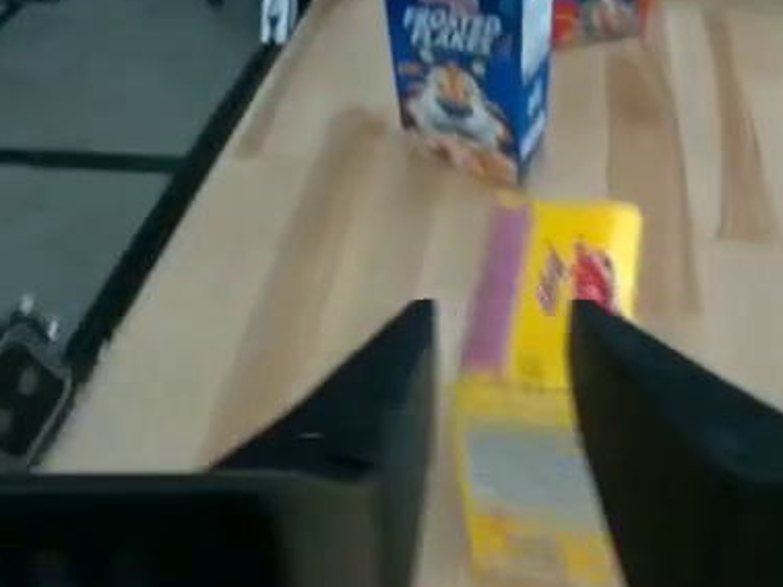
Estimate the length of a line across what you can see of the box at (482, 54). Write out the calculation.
True size ≈ 7.9 cm
Opposite edges: (392, 52), (547, 57)
Size in pixels = √((547 - 392)² + (57 - 52)²) = 155 px
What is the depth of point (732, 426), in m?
0.07
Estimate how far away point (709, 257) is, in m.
0.33
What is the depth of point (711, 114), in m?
0.41
